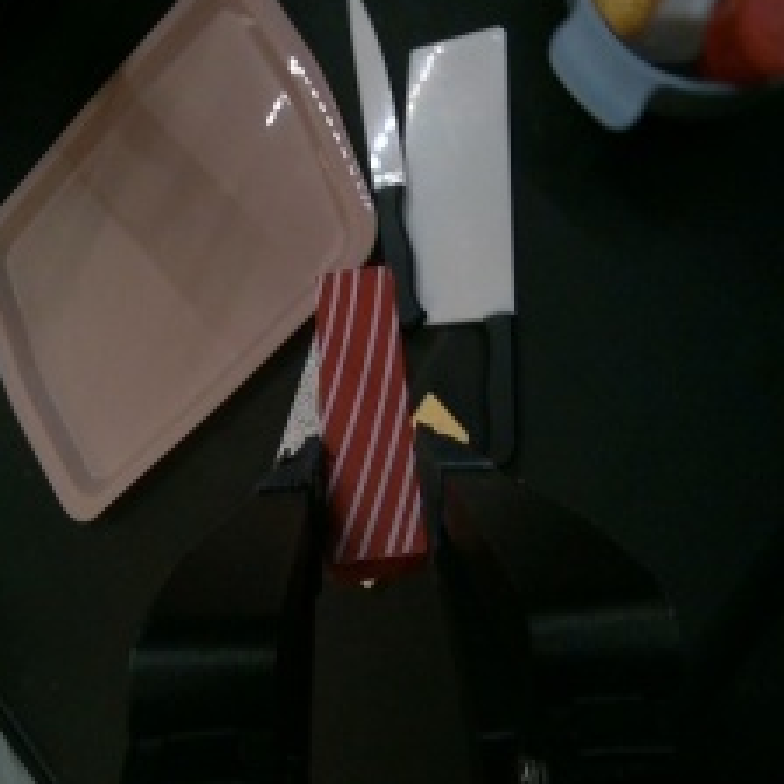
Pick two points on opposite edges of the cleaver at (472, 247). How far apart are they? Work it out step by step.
Actual size ≈ 4.4 cm
Edge pixels: (415, 249), (513, 246)
Apparent size = √((513 − 415)² + (249 − 246)²) = 98 px
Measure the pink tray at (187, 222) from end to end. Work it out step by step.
Actual size ≈ 22.5 cm
Edge pixels: (7, 392), (322, 78)
Apparent size = √((322 − 7)² + (392 − 78)²) = 445 px
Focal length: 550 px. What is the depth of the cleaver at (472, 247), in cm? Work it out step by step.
Distance = focal length × actual size / apparent size = 550 × 4.4 / 98 = 24.7 cm
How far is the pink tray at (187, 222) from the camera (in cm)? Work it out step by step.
Distance = focal length × actual size / apparent size = 550 × 22.5 / 445 = 27.8 cm
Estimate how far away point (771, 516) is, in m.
0.23
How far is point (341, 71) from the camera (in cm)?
27.3
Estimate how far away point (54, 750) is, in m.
0.31
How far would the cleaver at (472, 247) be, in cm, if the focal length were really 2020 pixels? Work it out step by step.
Distance = focal length × actual size / apparent size = 2020 × 4.4 / 98 = 90.7 cm
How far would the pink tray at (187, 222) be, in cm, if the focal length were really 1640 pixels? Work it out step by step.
Distance = focal length × actual size / apparent size = 1640 × 22.5 / 445 = 82.9 cm
